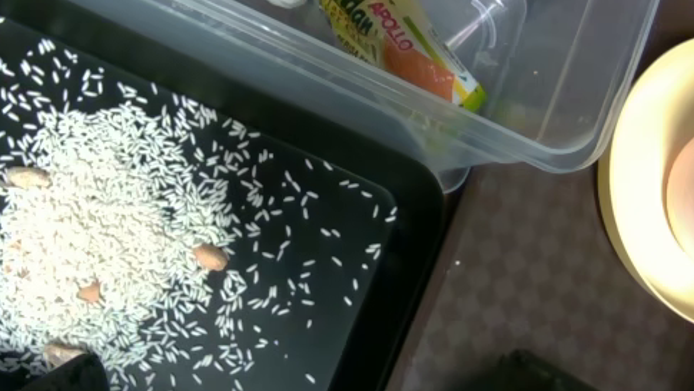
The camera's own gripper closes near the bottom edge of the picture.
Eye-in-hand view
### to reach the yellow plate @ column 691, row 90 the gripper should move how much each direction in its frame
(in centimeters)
25.2 to the right, 1.2 up and 22.9 forward

